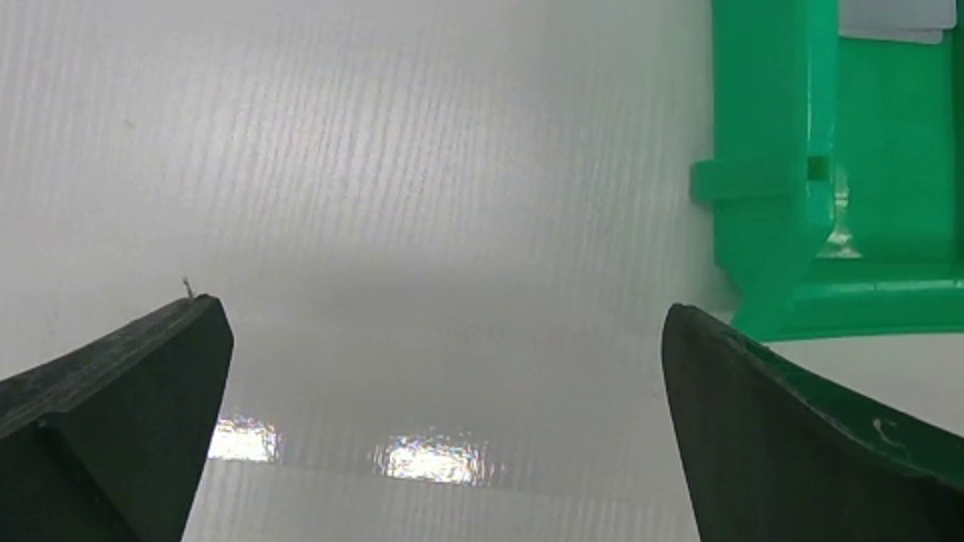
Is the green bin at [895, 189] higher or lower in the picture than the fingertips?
The green bin at [895, 189] is higher in the picture.
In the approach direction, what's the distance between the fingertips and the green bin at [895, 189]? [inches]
Roughly 4.8 inches ahead of the tips.
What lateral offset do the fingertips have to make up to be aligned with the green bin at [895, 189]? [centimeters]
Probably 16.8 centimeters to the right.
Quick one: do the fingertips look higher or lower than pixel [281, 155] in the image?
The fingertips are lower in the image.
